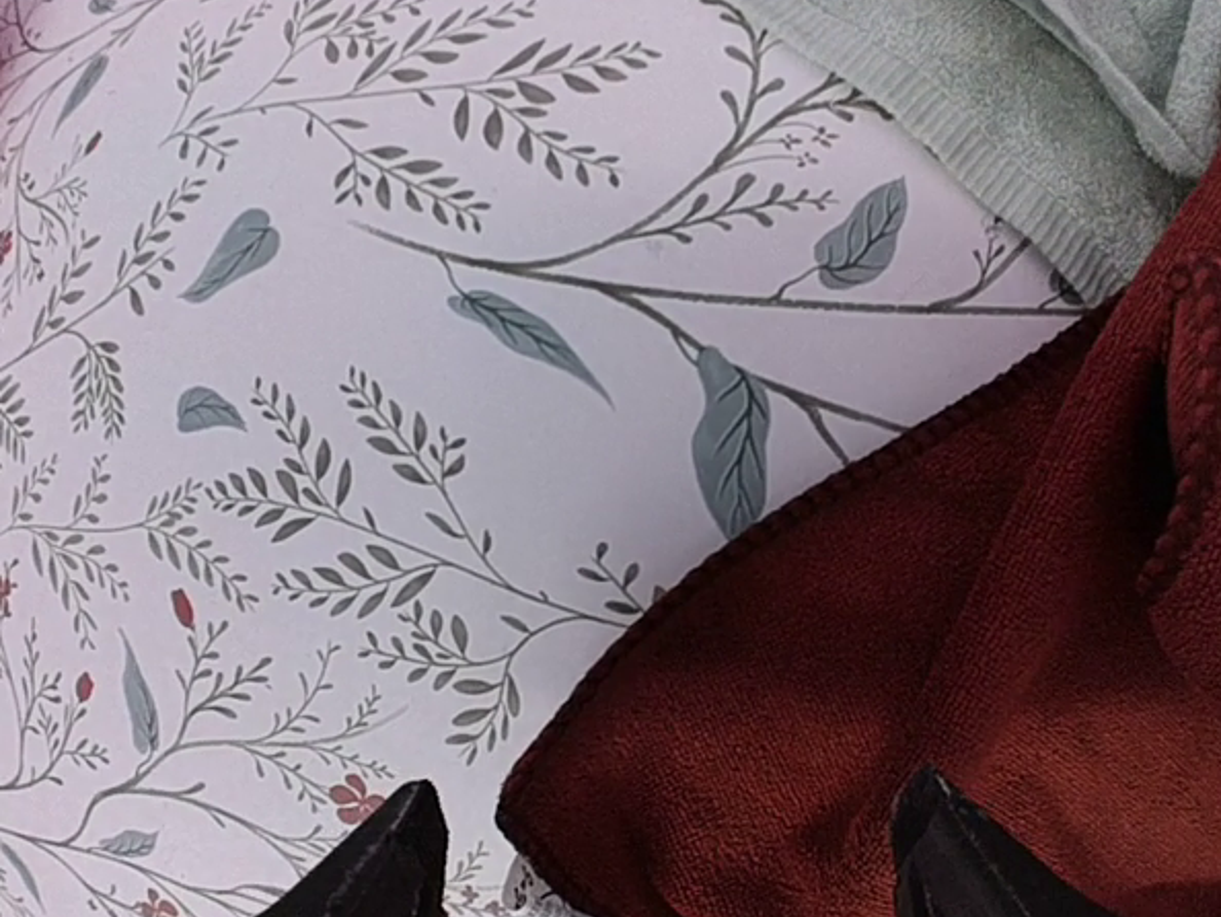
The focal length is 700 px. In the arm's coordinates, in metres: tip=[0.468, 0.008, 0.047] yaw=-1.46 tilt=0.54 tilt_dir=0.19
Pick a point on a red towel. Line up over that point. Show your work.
Red towel: pixel (987, 648)
Spot straight below the gripper: (677, 748)
Offset right in the image ≈ 0.055 m
Offset up in the image ≈ 0.020 m
Image right, in the arm's axes = (cos(yaw), sin(yaw)) = (cos(-1.46), sin(-1.46)) = (0.111, -0.994)
Image up, in the arm's axes = (-sin(yaw), cos(yaw)) = (0.994, 0.111)
Move = offset right × image right + offset up × image up = 0.055 × (0.111, -0.994) + 0.020 × (0.994, 0.111) = (0.026, -0.052) m
Goal = tip + move = (0.468, 0.008) + (0.026, -0.052) = (0.494, -0.044) m
Length of the move = √(0.026² + (-0.052)²) = 0.058 m
Lined up to begin with (within 0.02 m)? 0.058 ≥ 0.02, so no
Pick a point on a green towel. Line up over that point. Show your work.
Green towel: pixel (987, 72)
Spot straight below the gripper: (677, 748)
Offset right in the image ≈ 0.076 m
Offset up in the image ≈ 0.144 m
Image right, in the arm's axes = (cos(yaw), sin(yaw)) = (cos(-1.46), sin(-1.46)) = (0.111, -0.994)
Image up, in the arm's axes = (-sin(yaw), cos(yaw)) = (0.994, 0.111)
Move = offset right × image right + offset up × image up = 0.076 × (0.111, -0.994) + 0.144 × (0.994, 0.111) = (0.152, -0.060) m
Goal = tip + move = (0.468, 0.008) + (0.152, -0.060) = (0.620, -0.052) m
Length of the move = √(0.152² + (-0.060)²) = 0.163 m
Lined up to begin with (within 0.02 m)? 0.163 ≥ 0.02, so no
